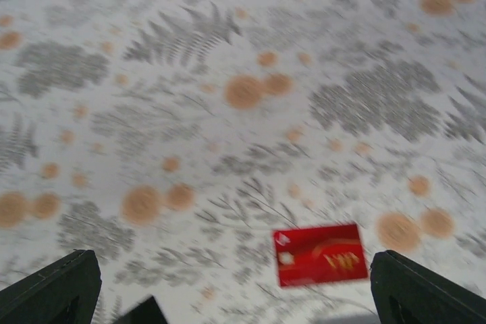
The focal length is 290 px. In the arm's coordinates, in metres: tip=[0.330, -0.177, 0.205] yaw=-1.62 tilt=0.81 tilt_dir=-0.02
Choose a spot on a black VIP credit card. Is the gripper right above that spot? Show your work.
Black VIP credit card: pixel (148, 310)
Going straight down, the gripper lands at: (244, 272)
Gap right in the picture ≈ -0.090 m
Gap up in the picture ≈ -0.033 m
Picture right, in the arm's axes = (cos(yaw), sin(yaw)) = (cos(-1.62), sin(-1.62)) = (-0.049, -0.999)
Picture up, in the arm's axes = (-sin(yaw), cos(yaw)) = (0.999, -0.049)
Move = gap right * picture right + gap up * picture up = -0.090 * (-0.049, -0.999) + (-0.033) * (0.999, -0.049) = (-0.029, 0.092) m
Goal = tip + move = (0.330, -0.177) + (-0.029, 0.092) = (0.301, -0.085) m
Distance to move = sqrt((-0.029)^2 + 0.092^2) = 0.096 m
Lined up (within 0.02 m)? 0.096 >= 0.02, so no
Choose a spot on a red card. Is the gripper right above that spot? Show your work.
Red card: pixel (319, 253)
Going straight down, the gripper lands at: (244, 272)
Gap right in the picture ≈ 0.072 m
Gap up in the picture ≈ 0.017 m
Picture right, in the arm's axes = (cos(yaw), sin(yaw)) = (cos(-1.62), sin(-1.62)) = (-0.049, -0.999)
Picture up, in the arm's axes = (-sin(yaw), cos(yaw)) = (0.999, -0.049)
Move = gap right * picture right + gap up * picture up = 0.072 * (-0.049, -0.999) + 0.017 * (0.999, -0.049) = (0.013, -0.073) m
Goal = tip + move = (0.330, -0.177) + (0.013, -0.073) = (0.343, -0.250) m
Distance to move = sqrt(0.013^2 + (-0.073)^2) = 0.074 m
Lined up (within 0.02 m)? 0.074 >= 0.02, so no
